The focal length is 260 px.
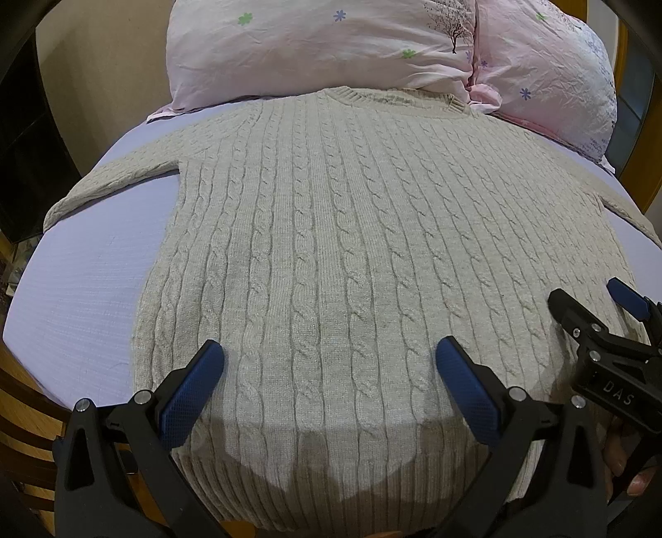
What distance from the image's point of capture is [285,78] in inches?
10.85

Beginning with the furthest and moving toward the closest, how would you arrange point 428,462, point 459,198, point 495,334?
1. point 459,198
2. point 495,334
3. point 428,462

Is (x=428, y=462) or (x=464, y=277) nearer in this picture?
(x=428, y=462)

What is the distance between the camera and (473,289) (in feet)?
0.399

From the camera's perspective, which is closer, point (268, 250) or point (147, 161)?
point (268, 250)

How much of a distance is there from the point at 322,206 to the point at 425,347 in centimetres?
10.2

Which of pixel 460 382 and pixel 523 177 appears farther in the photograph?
pixel 523 177

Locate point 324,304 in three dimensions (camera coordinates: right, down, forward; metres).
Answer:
(-0.003, 0.016, 0.117)

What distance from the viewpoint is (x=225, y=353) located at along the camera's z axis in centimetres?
10.3

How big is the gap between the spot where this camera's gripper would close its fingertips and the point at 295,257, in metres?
0.046

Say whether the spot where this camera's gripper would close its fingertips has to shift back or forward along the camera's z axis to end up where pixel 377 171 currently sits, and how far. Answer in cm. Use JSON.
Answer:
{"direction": "forward", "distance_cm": 5.0}

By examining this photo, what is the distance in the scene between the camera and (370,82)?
0.288 metres

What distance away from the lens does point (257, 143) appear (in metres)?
0.209

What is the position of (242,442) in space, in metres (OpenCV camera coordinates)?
(-0.036, 0.069, 0.082)

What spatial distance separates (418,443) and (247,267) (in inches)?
4.55

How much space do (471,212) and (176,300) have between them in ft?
0.619

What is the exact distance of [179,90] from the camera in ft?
0.922

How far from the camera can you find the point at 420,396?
3.67 inches

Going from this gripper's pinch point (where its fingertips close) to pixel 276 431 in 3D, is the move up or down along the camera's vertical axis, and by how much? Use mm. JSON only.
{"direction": "down", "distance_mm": 29}

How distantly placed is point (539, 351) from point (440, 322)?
0.065 meters

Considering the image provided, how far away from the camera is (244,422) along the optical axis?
0.086m

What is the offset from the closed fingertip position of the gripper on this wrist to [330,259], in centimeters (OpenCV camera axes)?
(0.0, -4.1, 0.2)

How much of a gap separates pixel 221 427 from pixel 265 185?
0.497 feet

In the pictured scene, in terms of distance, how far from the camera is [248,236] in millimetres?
138

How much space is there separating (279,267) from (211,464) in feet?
0.333

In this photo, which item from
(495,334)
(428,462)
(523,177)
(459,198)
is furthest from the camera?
(523,177)

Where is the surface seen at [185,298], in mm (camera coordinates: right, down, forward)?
(-71, 13, 110)
